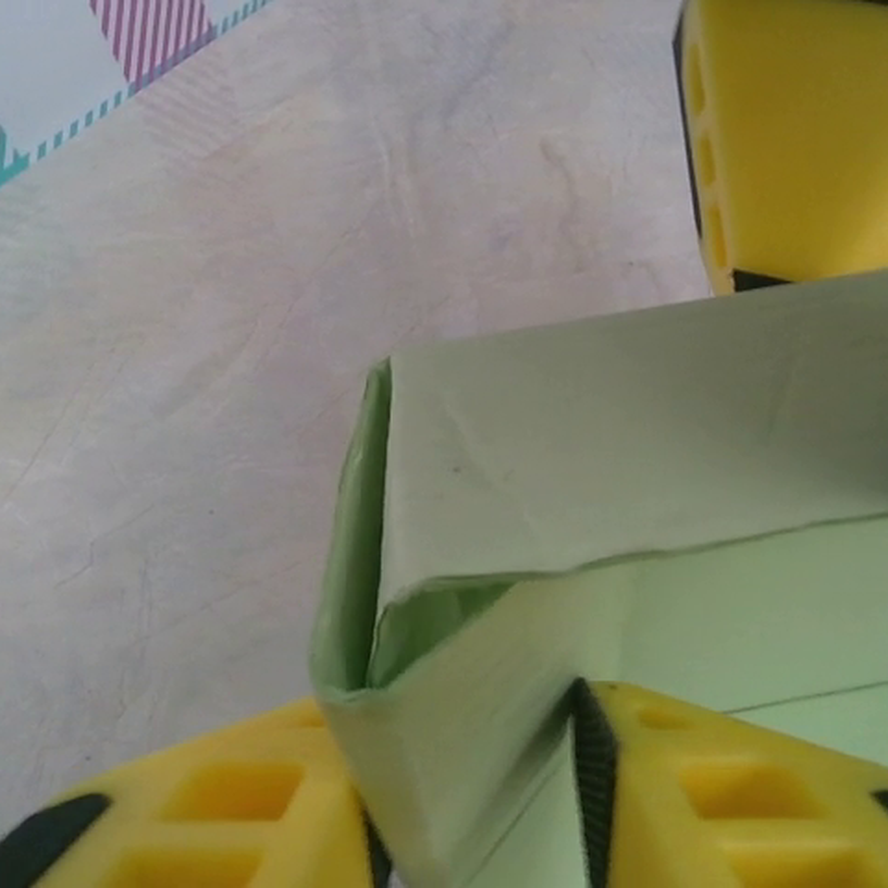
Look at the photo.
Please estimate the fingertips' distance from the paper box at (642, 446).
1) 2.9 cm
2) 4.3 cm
2)
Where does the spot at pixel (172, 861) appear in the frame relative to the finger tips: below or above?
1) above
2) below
2)
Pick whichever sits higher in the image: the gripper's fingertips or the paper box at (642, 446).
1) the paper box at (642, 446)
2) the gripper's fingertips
1)
